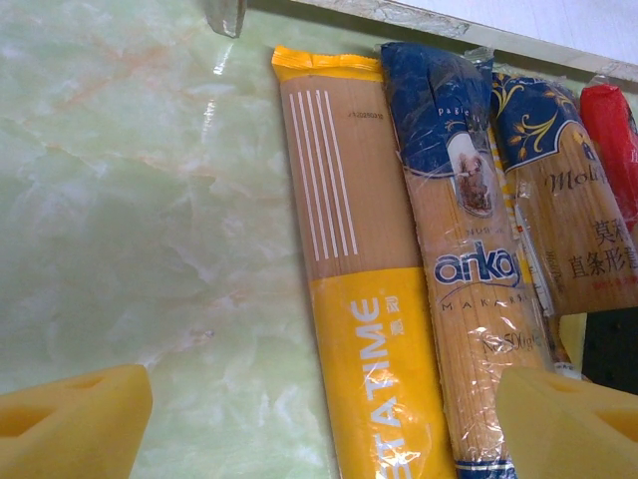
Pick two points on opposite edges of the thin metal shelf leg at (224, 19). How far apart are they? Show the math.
True size ≈ 2.5 cm
Edges: (206, 19), (243, 19)
Apparent size = 243 - 206 = 37 px
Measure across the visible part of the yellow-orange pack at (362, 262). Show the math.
True size ≈ 7.2 cm
Edges: (306, 272), (418, 253)
Apparent size = √((418 - 306)² + (272 - 253)²) = 114 px
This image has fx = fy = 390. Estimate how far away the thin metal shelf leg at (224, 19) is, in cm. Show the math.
Distance = focal length × true size / apparent size = 390 × 2.5 / 37 = 26.4 cm
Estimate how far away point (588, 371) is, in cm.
22.5
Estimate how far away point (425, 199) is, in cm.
24.0
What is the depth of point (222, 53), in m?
0.259
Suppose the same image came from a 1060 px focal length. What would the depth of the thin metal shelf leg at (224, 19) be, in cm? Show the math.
Distance = focal length × true size / apparent size = 1060 × 2.5 / 37 = 71.6 cm
